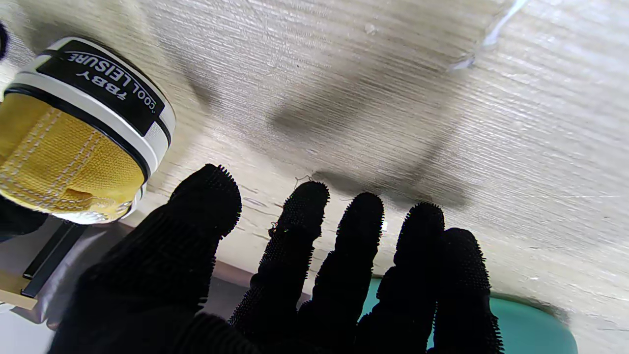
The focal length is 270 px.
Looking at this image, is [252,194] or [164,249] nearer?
[164,249]

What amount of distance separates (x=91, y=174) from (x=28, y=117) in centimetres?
2.6

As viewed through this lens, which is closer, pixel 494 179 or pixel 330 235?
pixel 494 179

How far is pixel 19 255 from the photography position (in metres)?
0.508

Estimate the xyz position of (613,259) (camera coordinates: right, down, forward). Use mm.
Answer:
(138, 32, 118)

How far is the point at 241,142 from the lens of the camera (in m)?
0.140

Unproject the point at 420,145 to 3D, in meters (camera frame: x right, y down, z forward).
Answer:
(0.042, -0.016, 0.099)

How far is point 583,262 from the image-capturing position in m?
0.128

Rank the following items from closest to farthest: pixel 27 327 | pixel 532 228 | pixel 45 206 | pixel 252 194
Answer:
pixel 45 206, pixel 532 228, pixel 252 194, pixel 27 327

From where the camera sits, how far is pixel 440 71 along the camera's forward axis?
0.238ft

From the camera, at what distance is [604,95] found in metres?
0.063

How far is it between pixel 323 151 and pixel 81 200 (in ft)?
0.326

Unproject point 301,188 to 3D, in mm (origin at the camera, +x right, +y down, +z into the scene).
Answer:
(-3, 0, 119)

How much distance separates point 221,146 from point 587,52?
0.143m

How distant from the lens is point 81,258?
0.532 metres

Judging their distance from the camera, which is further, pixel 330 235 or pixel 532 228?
pixel 330 235

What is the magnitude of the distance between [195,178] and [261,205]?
0.414ft

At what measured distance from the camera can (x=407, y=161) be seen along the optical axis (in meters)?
0.108

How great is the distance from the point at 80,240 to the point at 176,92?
1.977 feet

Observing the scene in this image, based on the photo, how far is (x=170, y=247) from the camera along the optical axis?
2.60 inches

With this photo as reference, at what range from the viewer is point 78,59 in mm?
101

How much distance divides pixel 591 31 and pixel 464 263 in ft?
0.231

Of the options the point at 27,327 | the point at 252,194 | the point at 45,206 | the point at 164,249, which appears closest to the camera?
the point at 164,249
